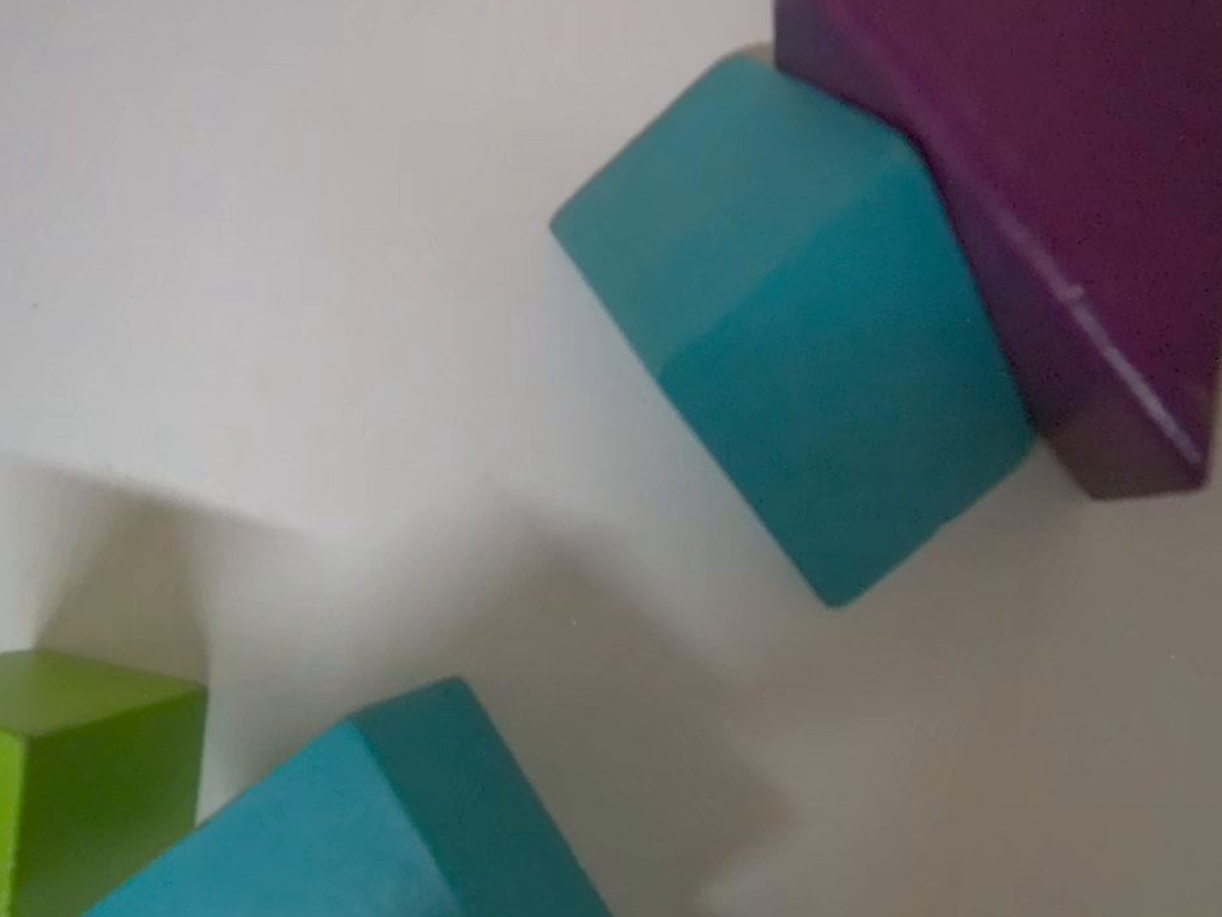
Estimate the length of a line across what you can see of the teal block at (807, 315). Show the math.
Real size ≈ 2.9 cm
Endpoints: (679, 413), (943, 211)
Size in pixels = sqrt((943 - 679)^2 + (413 - 211)^2) = 332 px
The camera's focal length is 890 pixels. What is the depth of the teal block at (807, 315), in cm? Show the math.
Depth = focal length * real size / size in pixels = 890 * 2.9 / 332 = 7.8 cm
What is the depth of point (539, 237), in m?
0.110
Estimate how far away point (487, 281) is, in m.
0.112
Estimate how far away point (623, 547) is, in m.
0.111
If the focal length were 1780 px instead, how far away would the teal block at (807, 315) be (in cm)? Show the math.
Depth = focal length * real size / size in pixels = 1780 * 2.9 / 332 = 15.5 cm
